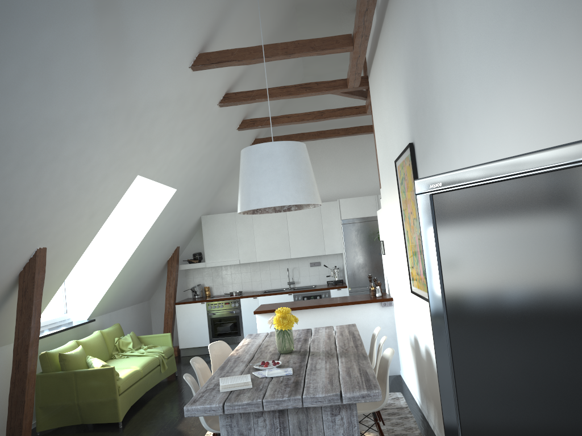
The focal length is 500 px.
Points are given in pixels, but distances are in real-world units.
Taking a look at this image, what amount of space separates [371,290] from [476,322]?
18.1 ft

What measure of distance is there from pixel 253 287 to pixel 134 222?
2.99 metres

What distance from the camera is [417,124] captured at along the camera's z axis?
3.53m

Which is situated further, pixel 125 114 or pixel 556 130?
pixel 125 114

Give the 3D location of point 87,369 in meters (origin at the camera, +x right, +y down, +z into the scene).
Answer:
(-2.10, 1.57, 5.19)

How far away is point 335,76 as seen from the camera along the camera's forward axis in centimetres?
930

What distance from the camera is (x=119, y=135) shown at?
455 cm

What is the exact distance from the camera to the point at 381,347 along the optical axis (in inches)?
162

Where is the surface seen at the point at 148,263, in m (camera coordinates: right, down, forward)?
(-2.21, 0.71, 7.79)

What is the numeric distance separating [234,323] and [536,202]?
8.00 m

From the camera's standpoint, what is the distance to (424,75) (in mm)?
3162

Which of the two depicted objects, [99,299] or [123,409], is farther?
[99,299]

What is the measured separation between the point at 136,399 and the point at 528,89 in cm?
542

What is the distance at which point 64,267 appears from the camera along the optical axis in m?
5.21

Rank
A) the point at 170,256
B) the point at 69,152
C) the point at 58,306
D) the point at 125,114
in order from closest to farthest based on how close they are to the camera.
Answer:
the point at 69,152
the point at 125,114
the point at 170,256
the point at 58,306

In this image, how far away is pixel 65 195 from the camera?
14.3 ft

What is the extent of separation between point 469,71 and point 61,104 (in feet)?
9.00

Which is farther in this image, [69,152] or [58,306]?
[58,306]

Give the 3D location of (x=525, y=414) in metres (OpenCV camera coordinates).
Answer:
(0.36, 0.30, 0.78)

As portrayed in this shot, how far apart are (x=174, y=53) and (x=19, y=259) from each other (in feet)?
7.37

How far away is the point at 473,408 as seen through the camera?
0.87 metres

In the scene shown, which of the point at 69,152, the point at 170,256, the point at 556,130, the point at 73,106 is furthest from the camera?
the point at 170,256

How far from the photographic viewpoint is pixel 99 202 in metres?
5.02
